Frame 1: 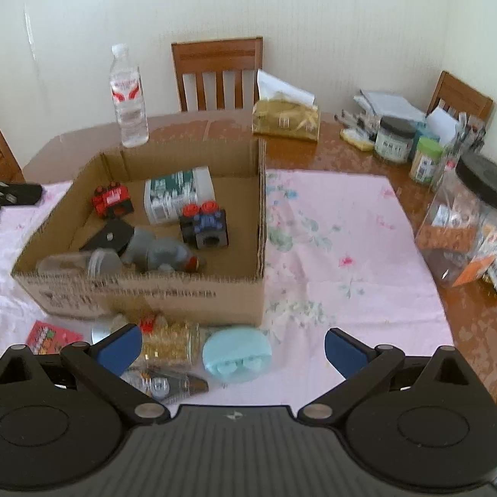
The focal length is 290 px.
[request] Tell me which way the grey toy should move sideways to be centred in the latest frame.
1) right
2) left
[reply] 1
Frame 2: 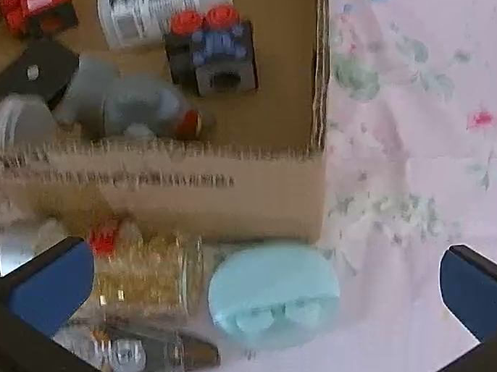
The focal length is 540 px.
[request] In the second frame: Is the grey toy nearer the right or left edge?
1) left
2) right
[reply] 1
